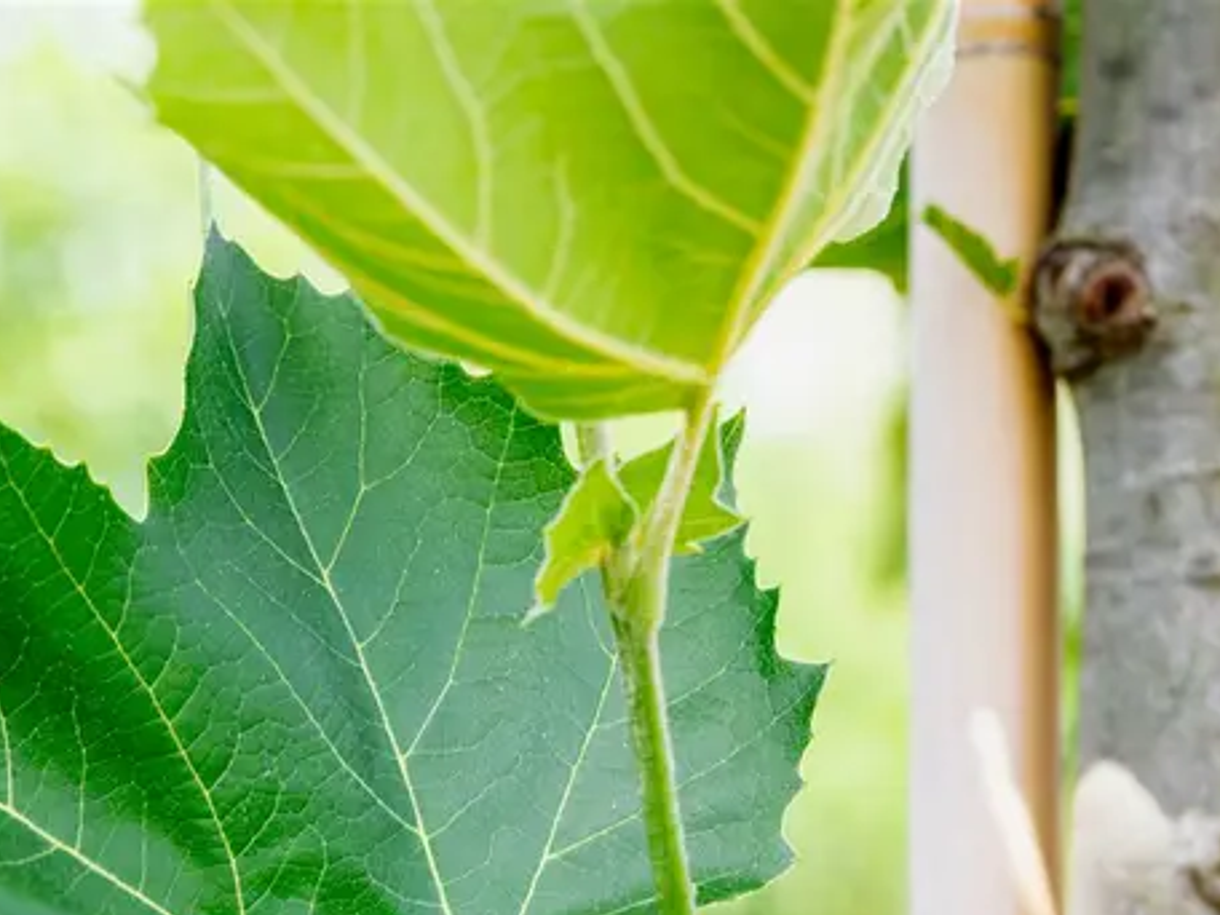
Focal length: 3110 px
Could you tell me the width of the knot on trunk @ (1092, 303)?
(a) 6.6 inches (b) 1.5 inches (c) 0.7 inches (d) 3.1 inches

c

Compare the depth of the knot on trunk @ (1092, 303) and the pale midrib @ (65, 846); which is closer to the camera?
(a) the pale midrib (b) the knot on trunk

a

